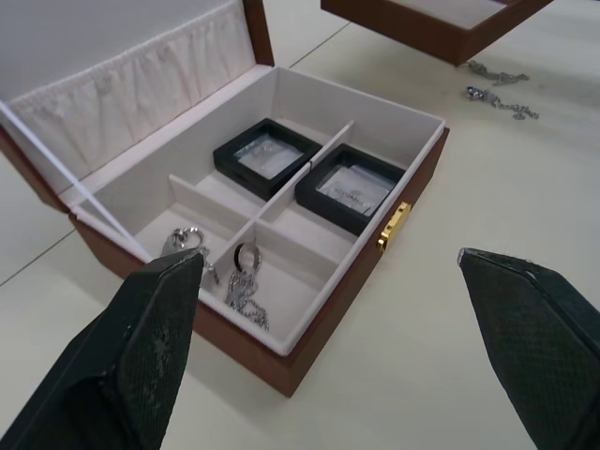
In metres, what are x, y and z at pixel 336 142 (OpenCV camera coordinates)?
(0.030, -0.072, 0.322)

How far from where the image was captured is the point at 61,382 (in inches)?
2.12

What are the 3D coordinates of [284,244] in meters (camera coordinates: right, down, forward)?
(-0.011, 0.013, 0.253)

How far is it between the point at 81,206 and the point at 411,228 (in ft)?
0.770

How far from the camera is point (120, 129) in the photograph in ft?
0.856

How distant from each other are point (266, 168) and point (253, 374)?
0.169 meters

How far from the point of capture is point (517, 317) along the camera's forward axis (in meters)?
0.076

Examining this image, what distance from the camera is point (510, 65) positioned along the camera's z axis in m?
0.460

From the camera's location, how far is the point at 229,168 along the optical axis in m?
0.315

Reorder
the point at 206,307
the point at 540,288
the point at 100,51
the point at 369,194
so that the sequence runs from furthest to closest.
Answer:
1. the point at 369,194
2. the point at 100,51
3. the point at 206,307
4. the point at 540,288

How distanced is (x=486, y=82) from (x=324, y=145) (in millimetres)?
234

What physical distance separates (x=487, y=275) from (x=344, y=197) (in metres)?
0.212

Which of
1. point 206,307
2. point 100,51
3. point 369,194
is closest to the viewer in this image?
point 206,307

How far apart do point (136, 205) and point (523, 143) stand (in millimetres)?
354

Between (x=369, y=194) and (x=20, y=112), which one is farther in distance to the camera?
(x=369, y=194)

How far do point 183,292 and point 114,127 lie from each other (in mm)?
219

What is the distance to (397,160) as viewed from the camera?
1.076 ft

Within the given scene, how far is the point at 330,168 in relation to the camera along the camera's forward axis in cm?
31.3

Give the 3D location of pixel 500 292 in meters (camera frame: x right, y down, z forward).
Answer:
(0.044, 0.015, 0.082)

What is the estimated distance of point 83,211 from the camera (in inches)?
8.88

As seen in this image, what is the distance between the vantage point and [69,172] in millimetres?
239

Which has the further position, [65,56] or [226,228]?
[226,228]
